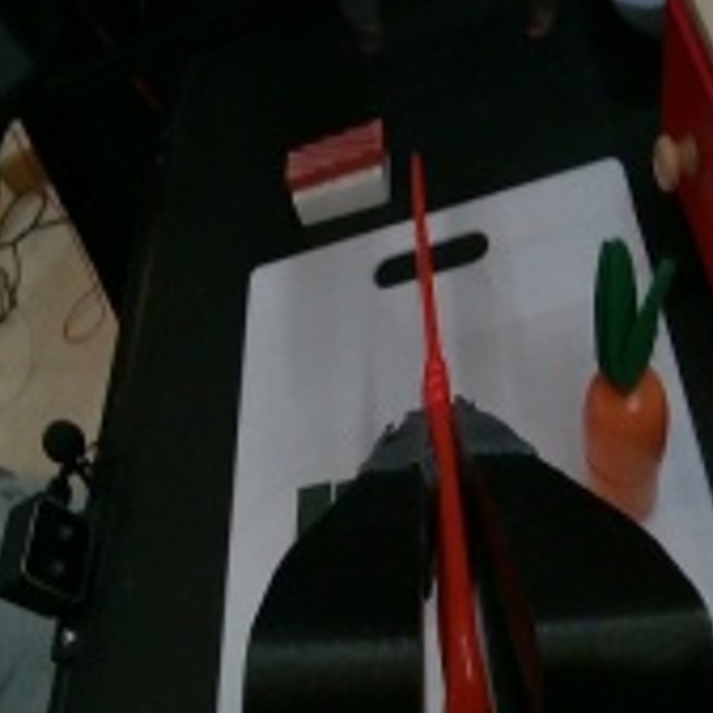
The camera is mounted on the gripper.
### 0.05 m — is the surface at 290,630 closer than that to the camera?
nope

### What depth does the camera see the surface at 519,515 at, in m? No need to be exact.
0.09 m

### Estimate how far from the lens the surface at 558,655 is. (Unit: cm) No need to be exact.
7 cm

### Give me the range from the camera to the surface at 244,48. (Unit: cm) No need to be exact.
66 cm

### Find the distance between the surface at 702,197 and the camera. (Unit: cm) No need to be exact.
35 cm

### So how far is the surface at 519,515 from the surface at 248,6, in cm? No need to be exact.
64 cm

